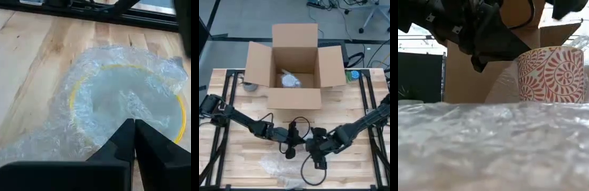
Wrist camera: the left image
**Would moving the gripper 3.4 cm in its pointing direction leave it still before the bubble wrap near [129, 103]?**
Nope

